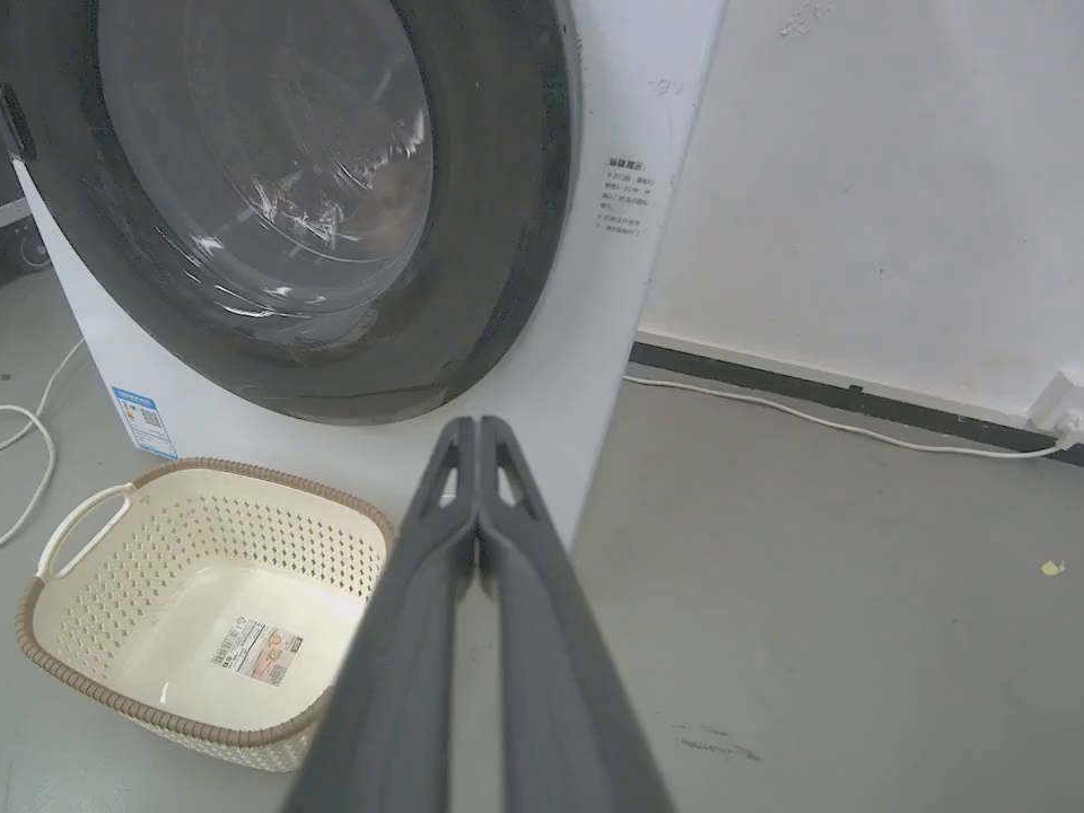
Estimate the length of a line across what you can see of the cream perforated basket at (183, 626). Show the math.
True size ≈ 25.6 cm
Edges: (143, 725), (251, 466)
Size in the image = √((251 − 143)² + (725 − 466)²) = 281 px
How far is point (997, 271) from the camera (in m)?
0.747
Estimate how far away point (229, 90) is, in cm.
44.5
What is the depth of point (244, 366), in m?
0.516
